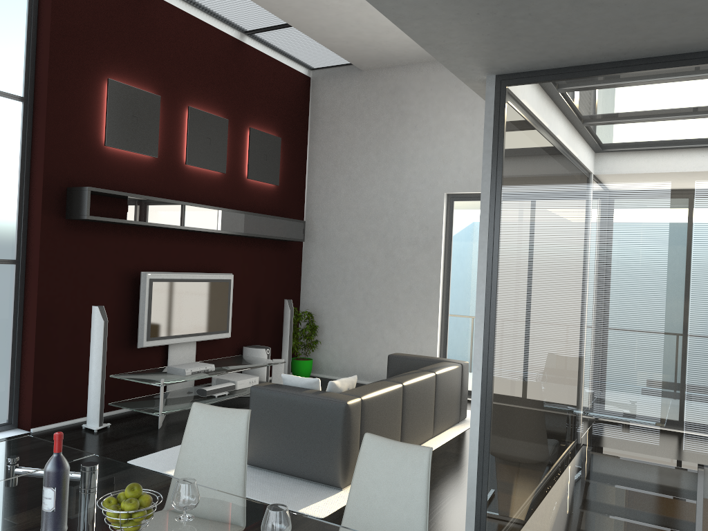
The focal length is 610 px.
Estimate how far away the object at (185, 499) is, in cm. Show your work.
Opposite edges: (192, 478), (180, 521)
Physical span ≈ 15.7 cm
Span in pixels = √((192 − 180)² + (521 − 478)²) = 45 px
Depth = focal length × physical span ÷ span in pixels = 610 × 15.7 ÷ 45 = 212.8 cm
